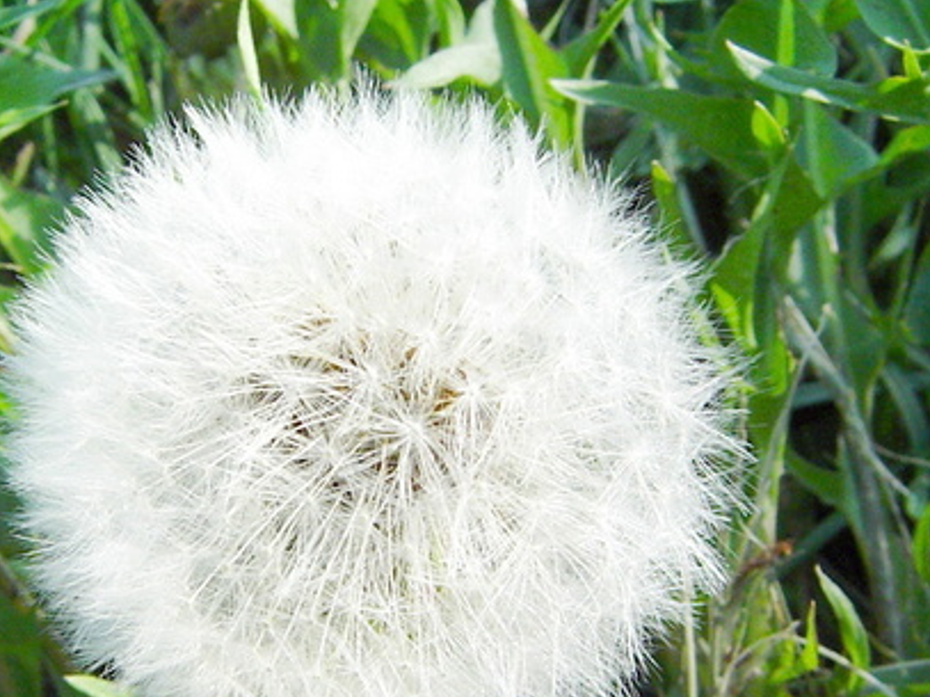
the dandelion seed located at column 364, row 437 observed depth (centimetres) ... 15
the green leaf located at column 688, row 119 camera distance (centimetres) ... 18
